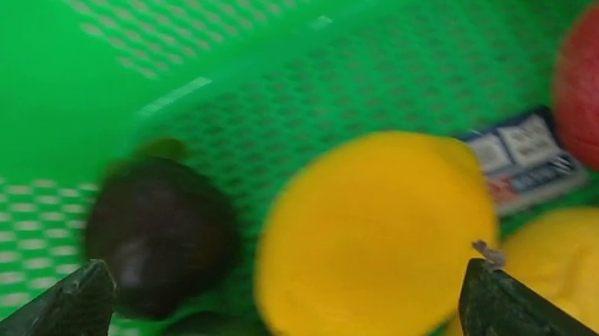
pixel of the yellow fruit: (375,241)
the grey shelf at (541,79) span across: grey shelf not visible
